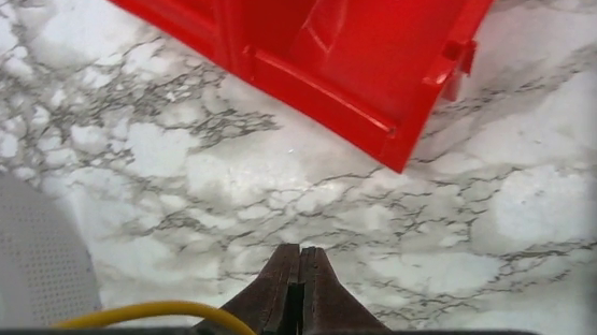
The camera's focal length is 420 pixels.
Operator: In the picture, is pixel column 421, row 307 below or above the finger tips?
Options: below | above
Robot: below
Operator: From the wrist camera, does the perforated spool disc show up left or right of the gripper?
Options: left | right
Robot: left
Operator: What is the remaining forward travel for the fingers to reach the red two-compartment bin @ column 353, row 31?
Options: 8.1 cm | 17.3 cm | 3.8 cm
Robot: 17.3 cm
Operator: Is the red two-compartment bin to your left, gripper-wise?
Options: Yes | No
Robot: No
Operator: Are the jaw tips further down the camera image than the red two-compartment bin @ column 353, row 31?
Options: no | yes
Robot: yes
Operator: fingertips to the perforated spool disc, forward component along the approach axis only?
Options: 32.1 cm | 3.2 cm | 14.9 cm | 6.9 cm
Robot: 6.9 cm
